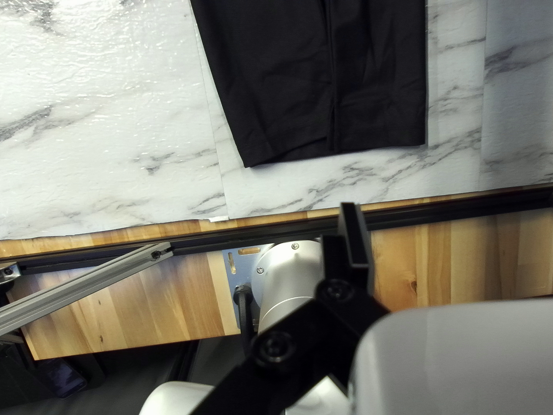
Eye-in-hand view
- How far into the scene is pixel (x=414, y=133), counting from the camera?
Options: 0.310 m | 0.215 m | 0.446 m | 0.149 m
- 0.446 m
- distance camera the rail @ (x=444, y=211)
Options: 0.296 m | 0.793 m | 1.297 m | 0.485 m
- 0.485 m
- Between pixel (x=405, y=316) and pixel (x=509, y=110), which is further from where the shot was taken?
Options: pixel (x=509, y=110) | pixel (x=405, y=316)
- pixel (x=509, y=110)
- Work out how far pixel (x=208, y=23) is from the camera's viewpoint.
Options: 0.211 m | 0.420 m | 0.106 m | 0.054 m
- 0.420 m
- how much deeper in the frame is pixel (x=50, y=385) than pixel (x=434, y=323)
Options: 0.772 m | 0.387 m
- 0.772 m
- Pixel (x=146, y=229) — depth?
Options: 0.512 m | 5.069 m | 1.099 m | 2.360 m
- 0.512 m
- Estimate the distance that separates pixel (x=208, y=23) and the rail @ (x=444, y=211).
Options: 0.559 m | 0.342 m
- 0.342 m
